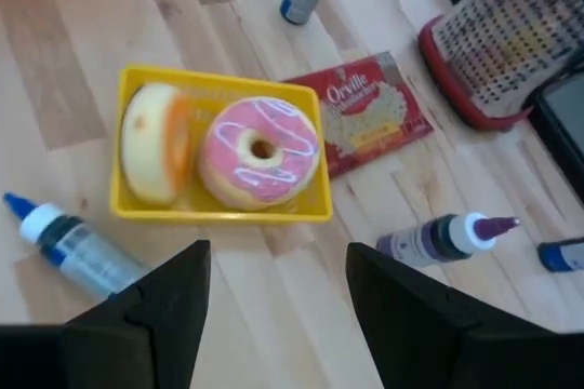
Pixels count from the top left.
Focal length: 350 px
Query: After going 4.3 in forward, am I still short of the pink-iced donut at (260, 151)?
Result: Yes.
